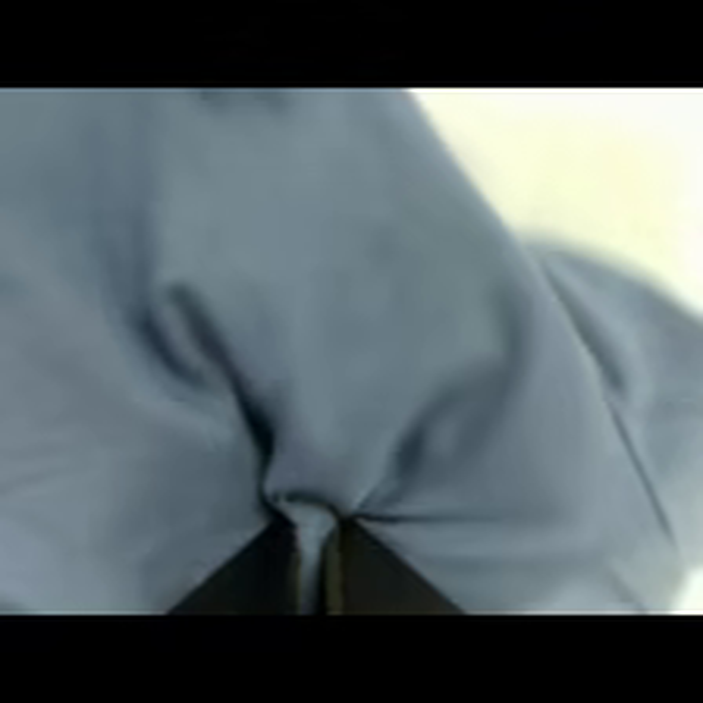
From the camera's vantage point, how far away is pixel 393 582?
14.5 cm
